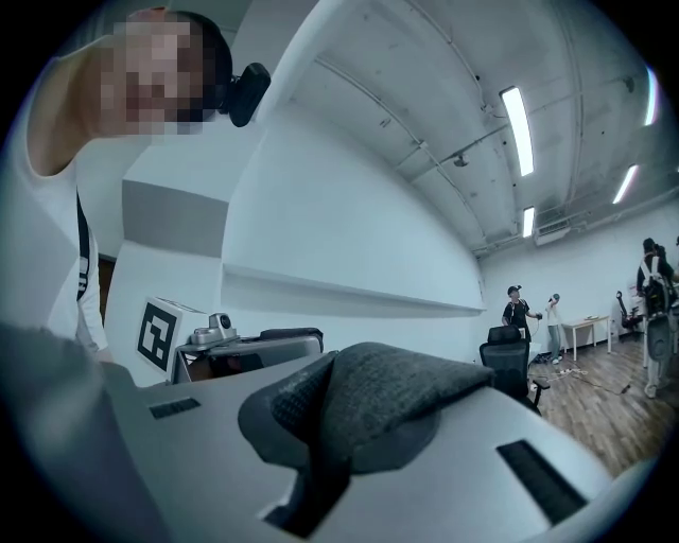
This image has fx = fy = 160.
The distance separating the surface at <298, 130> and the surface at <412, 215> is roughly 1.441 meters.
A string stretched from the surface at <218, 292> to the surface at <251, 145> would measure 0.641 meters.
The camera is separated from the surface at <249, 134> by 0.548 meters.
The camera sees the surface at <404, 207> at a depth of 1.654 meters.
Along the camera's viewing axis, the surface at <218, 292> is 0.533 meters out.
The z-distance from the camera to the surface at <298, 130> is 1.004 meters.
